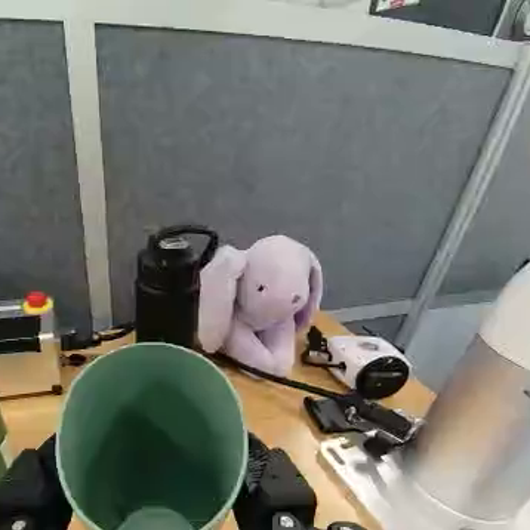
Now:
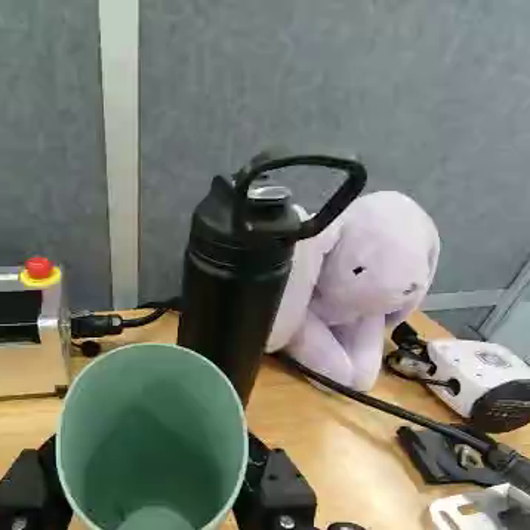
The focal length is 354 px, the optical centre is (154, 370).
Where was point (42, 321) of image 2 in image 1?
[42, 336]
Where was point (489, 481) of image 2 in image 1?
[366, 429]
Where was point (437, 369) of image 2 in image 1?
[332, 356]
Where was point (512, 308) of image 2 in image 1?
[421, 315]
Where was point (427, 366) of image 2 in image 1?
[326, 355]
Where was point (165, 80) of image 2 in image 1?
[122, 166]
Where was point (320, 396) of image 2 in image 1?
[250, 381]
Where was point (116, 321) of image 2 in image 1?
[95, 337]
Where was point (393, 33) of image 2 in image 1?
[280, 125]
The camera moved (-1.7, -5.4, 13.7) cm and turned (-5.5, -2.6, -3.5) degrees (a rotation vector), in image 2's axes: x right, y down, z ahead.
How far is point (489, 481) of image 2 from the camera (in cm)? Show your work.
In image 1: (366, 429)
Lens distortion: too large to triangulate
Estimated depth ≈ 33.7 cm
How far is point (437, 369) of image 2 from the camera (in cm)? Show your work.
In image 1: (332, 356)
Lens distortion: small
With the camera's turn undone = (332, 356) rotated by (5.5, 2.6, 3.5) degrees = (356, 333)
Disparity in x = 356 - 437 = -81 px
Pixels from centre = 356 - 154 = 202 px
Depth = (focal length * move right - pixels from centre * move ahead) / disparity = (354 * (-1.7) - 202 * 13.7) / (-81) = (-601.8 - 2767.4) / (-81) = -3369.2 / (-81) = 41.6 cm
